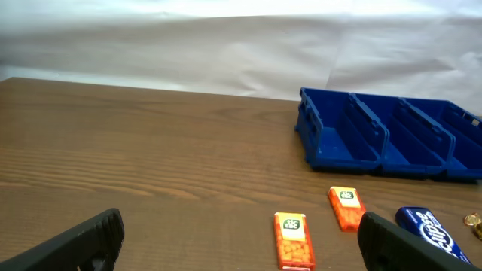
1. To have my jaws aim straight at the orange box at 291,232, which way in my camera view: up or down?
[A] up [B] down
B
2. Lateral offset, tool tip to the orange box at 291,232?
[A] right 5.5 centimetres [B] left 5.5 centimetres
A
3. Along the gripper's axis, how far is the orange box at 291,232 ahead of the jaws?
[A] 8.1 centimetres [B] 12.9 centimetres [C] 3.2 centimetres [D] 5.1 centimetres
B
